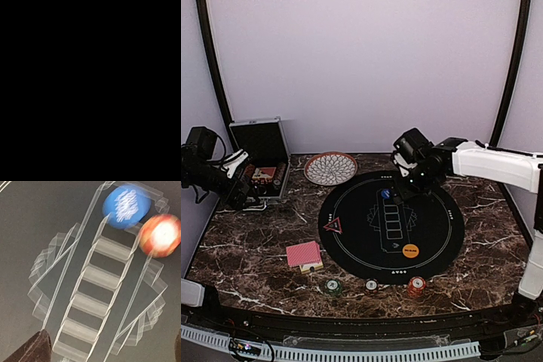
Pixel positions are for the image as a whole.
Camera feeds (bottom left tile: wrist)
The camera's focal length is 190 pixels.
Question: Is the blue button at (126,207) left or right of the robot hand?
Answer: Right.

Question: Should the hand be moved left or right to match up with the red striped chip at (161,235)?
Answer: Right.

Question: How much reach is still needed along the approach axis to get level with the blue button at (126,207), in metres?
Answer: 0.157 metres.

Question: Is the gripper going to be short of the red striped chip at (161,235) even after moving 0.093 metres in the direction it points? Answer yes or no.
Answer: Yes.

